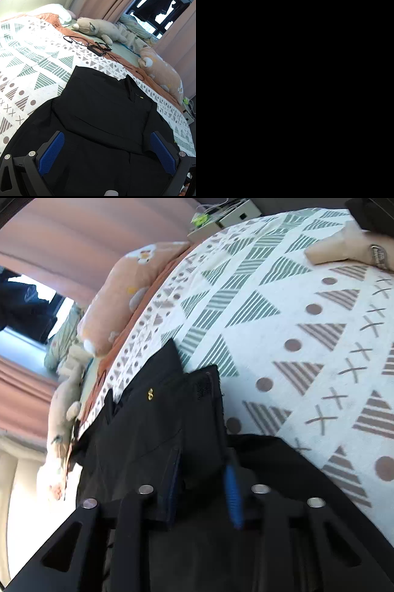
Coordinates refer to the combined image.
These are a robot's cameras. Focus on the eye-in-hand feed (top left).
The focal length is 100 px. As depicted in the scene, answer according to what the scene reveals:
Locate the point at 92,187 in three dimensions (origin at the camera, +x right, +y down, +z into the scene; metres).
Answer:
(-0.015, 0.178, 0.149)

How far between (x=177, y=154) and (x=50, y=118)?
237 millimetres

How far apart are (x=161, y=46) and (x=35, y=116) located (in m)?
1.52

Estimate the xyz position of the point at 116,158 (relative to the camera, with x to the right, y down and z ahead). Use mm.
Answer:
(44, 150, 223)

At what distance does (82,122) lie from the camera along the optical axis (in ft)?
0.82

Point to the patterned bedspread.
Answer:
[13,68]

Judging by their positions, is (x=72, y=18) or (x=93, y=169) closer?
(x=93, y=169)

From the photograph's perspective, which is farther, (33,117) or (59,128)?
(59,128)

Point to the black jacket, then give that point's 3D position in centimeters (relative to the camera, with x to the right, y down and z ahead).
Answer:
(102,119), at (1.3, 5.9, 28.5)

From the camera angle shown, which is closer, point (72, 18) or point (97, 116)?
point (97, 116)

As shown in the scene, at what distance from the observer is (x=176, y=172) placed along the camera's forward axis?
39 millimetres

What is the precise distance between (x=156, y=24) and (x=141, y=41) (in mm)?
1067

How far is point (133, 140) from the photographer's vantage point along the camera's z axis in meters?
0.28

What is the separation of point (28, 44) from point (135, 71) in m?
0.71

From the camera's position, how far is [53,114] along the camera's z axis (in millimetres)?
229

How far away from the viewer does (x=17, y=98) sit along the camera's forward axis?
0.20m

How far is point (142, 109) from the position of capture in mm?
415

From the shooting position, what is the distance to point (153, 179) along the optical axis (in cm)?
20.7

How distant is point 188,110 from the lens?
1.15 meters
